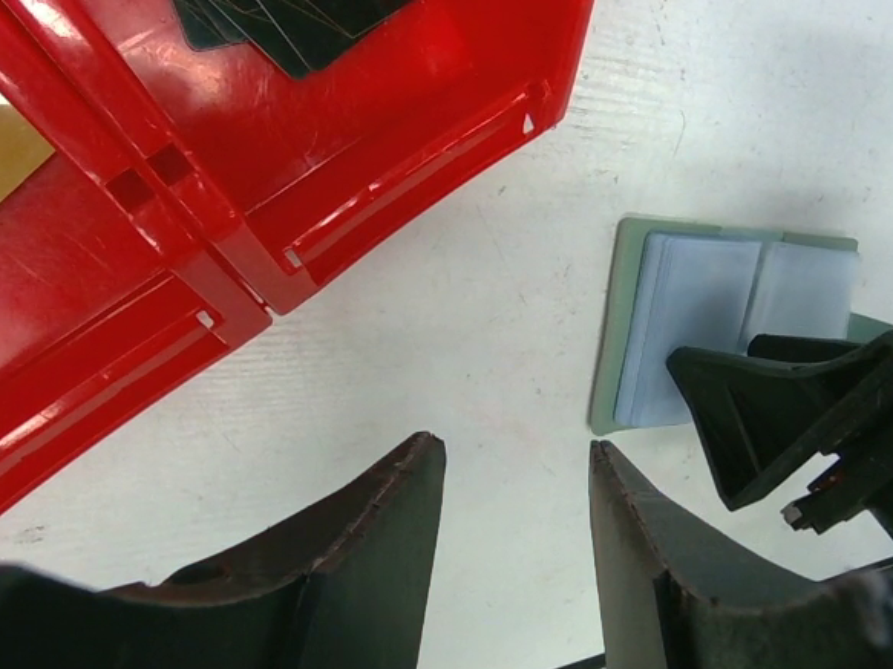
[request] If the red three-compartment tray located at [5, 348] had to be moved to sit on the centre marker, should it go left or right?
[reply] right
[request] If the gripper is at the image centre, which way, right or left, must it move in the image to get away from the red three-compartment tray located at [5, 348]?
[reply] right
